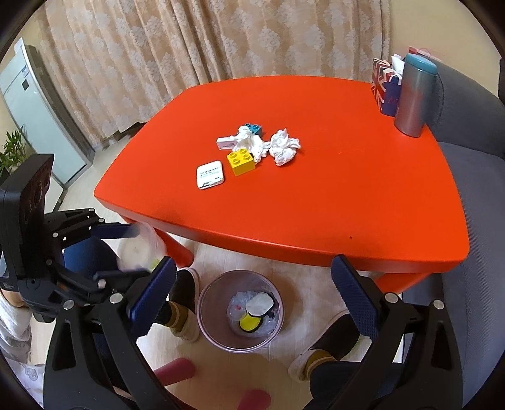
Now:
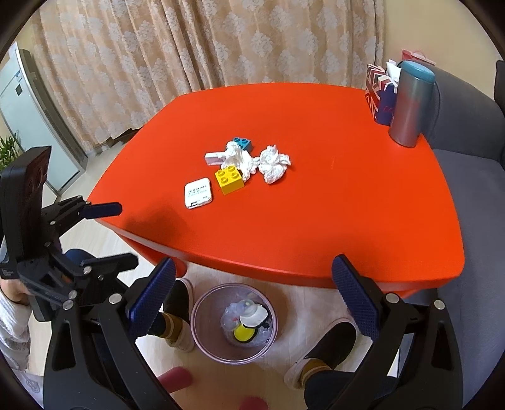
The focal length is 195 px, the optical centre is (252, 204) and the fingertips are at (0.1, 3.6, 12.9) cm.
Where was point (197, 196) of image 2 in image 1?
[209, 177]
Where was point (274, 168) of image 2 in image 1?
[284, 151]
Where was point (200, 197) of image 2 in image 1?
[212, 178]
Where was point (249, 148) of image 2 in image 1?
[260, 133]
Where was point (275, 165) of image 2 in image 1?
[285, 148]
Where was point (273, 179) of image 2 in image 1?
[283, 161]
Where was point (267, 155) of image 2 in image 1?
[278, 138]
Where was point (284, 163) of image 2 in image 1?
[294, 147]
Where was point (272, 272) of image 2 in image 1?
[283, 247]
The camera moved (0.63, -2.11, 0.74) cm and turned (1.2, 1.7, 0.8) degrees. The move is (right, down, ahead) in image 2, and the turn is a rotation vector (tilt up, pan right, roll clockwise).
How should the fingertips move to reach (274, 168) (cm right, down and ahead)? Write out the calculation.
In image 1: (284, 151)
Lens distortion: too large to triangulate
Depth by eye ≈ 25.4 cm
Right of the camera = (x - centre x) * depth / focal length = (274 - 252) * 25.4 / 195 = 2.9 cm
Down from the camera = (y - centre y) * depth / focal length = (168 - 204) * 25.4 / 195 = -4.7 cm
Offset = (right, down, depth) - fingertips = (2.9, -4.7, 25.4) - (0.1, 3.6, 12.9) = (2.8, -8.3, 12.5) cm
Between the fingers? no
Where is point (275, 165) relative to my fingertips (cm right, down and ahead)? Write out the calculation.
In image 1: (285, 148)
Lens distortion: too large to triangulate
Depth by eye ≈ 26.0 cm
Right of the camera = (x - centre x) * depth / focal length = (275 - 252) * 26.0 / 195 = 3.1 cm
Down from the camera = (y - centre y) * depth / focal length = (165 - 204) * 26.0 / 195 = -5.2 cm
Offset = (right, down, depth) - fingertips = (3.1, -5.2, 26.0) - (0.1, 3.6, 12.9) = (3.0, -8.8, 13.1) cm
Between the fingers? no
